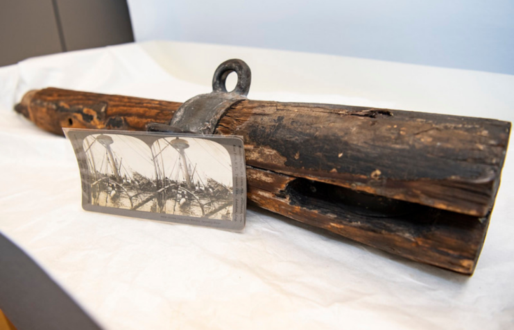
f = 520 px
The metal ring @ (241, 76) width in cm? Around 4.9 centimeters
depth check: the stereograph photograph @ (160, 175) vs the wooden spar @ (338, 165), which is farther The stereograph photograph
